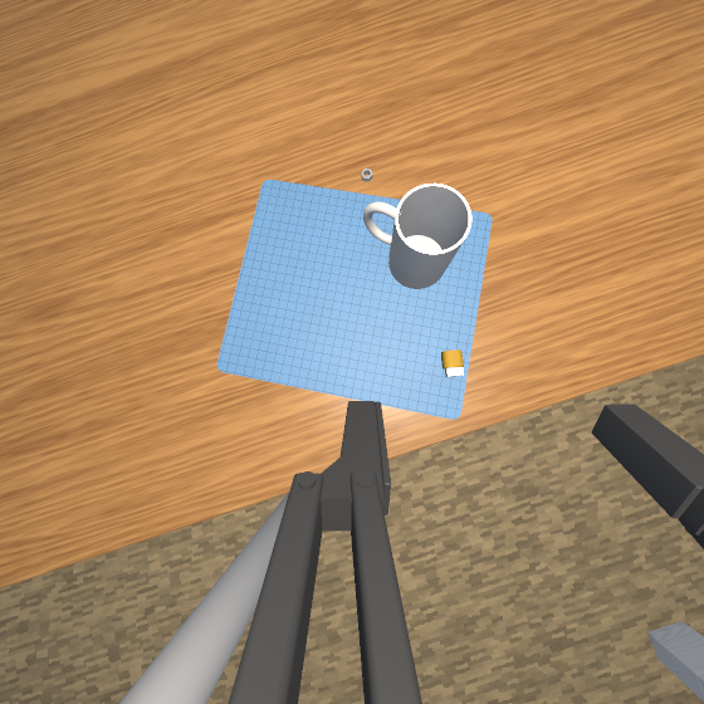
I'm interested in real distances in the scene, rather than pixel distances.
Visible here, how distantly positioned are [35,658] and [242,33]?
6.531 feet

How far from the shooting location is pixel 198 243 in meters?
0.403

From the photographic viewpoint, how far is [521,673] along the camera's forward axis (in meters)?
1.066

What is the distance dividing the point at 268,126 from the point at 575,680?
1754mm

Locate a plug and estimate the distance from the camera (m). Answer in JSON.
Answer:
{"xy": [453, 362], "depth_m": 0.347}

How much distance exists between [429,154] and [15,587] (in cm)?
194.7

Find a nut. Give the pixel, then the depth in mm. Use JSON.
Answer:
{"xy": [366, 172], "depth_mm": 399}

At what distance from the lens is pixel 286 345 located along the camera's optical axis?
0.379 meters

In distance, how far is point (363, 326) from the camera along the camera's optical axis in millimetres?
377

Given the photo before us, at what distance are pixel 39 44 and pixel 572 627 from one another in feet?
6.327

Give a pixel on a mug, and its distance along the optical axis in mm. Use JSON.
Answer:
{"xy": [424, 228], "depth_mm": 365}

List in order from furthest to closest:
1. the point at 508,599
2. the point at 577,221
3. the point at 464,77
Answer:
the point at 508,599
the point at 464,77
the point at 577,221

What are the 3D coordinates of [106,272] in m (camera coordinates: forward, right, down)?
(0.405, -0.314, -0.102)

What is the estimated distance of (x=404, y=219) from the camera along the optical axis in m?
0.332

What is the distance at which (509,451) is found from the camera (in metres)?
1.155

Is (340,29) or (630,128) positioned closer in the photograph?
(630,128)

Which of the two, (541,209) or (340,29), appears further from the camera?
(340,29)

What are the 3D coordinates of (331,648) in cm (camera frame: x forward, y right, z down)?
(110.8, -7.3, 103.6)

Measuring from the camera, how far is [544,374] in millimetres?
359

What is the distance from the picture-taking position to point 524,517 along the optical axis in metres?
1.125
